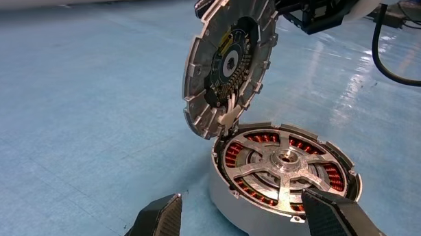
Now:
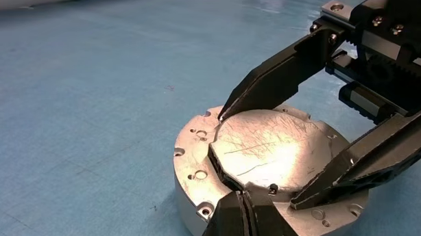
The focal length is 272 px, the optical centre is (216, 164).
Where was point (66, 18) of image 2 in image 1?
[101, 19]
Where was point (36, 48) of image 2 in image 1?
[76, 45]
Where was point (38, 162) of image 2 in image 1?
[89, 146]
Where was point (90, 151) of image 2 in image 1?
[132, 141]
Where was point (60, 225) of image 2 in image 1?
[112, 197]
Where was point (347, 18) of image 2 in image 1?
moved
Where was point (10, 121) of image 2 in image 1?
[61, 109]
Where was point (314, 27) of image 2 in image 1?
moved
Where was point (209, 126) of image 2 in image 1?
moved
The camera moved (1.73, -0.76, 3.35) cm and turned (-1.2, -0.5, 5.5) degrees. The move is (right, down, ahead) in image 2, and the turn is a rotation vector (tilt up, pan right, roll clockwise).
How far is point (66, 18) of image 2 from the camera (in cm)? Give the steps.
Same point in image 1: (101, 19)
Lens distortion: too large to triangulate
Depth by eye ≈ 40.0 cm
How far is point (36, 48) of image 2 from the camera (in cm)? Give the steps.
Same point in image 1: (76, 45)
Lens distortion: small
Corrected for the turn = (76, 45) rotated by (1.2, 0.5, -5.5) degrees = (67, 53)
Shift in x = 67 - 36 = 31 px
Pixels from centre = 67 - 216 = -149 px
Depth = (focal length * move right - pixels from centre * move ahead) / shift = (272 * 1.73 - (-149) * 3.35) / 31 = (470.56 - (-499.15)) / 31 = 969.71 / 31 = 31.3 cm
